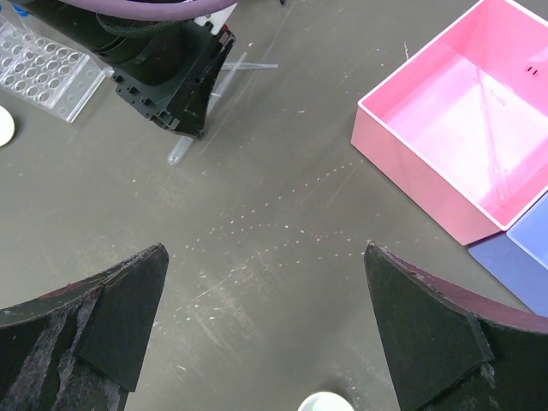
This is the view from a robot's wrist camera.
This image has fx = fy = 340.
1. Am I, at my fingertips, closer than 60cm to the pink tray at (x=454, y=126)?
yep
